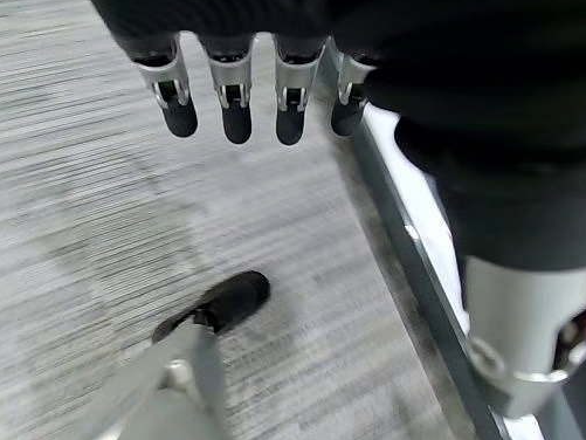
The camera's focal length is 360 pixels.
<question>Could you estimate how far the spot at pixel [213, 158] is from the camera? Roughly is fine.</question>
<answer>61 centimeters</answer>
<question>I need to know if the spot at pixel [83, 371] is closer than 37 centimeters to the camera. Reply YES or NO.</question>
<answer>NO</answer>
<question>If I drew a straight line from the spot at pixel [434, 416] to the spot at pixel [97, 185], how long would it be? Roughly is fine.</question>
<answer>65 centimeters</answer>
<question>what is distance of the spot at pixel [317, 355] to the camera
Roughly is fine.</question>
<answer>58 centimeters</answer>
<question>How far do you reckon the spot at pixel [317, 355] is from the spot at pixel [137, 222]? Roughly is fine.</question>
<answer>35 centimeters</answer>
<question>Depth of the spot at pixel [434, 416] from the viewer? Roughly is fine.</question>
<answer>61 centimeters</answer>
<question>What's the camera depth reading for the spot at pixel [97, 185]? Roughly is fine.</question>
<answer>56 centimeters</answer>
